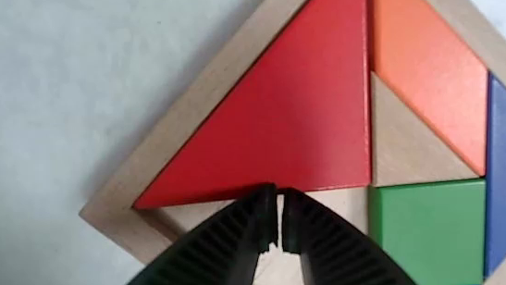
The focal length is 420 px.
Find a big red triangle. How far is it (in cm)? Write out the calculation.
Location: (290, 127)
Edge pixels: (246, 74), (369, 180)
Size in the image = sqrt((369 - 246)^2 + (180 - 74)^2) = 162 px
True size: about 4.8 cm
Distance = focal length * true size / size in the image = 420 * 4.8 / 162 = 12.4 cm
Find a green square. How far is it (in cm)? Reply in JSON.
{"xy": [427, 226], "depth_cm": 13.0}
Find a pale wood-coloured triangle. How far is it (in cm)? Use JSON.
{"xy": [411, 154], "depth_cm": 12.6}
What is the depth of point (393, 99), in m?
0.123
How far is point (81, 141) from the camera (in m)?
0.121
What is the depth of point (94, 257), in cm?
12.5
